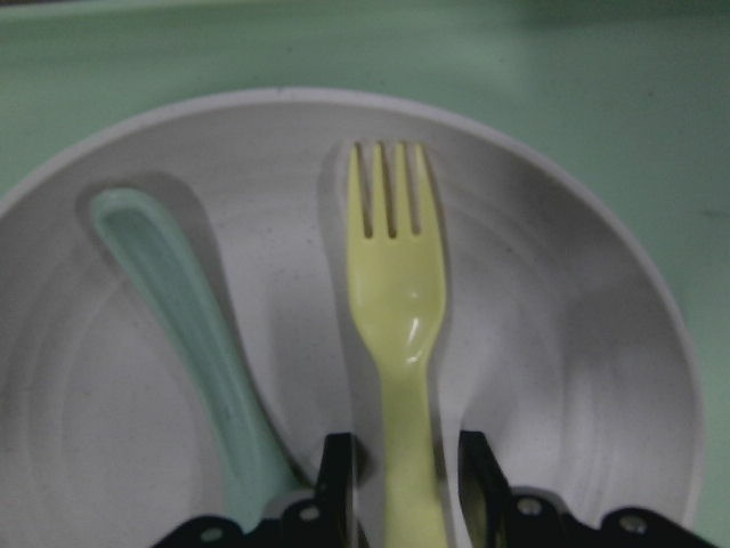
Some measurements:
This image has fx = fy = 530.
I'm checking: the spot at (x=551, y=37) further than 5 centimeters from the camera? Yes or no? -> yes
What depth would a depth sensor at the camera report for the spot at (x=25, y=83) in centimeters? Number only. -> 13.0
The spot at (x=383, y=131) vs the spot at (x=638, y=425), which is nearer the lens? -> spot at (x=383, y=131)
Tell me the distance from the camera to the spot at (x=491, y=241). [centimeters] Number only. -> 14.3
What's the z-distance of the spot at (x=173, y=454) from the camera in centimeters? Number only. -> 15.3
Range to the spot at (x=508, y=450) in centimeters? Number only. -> 16.0
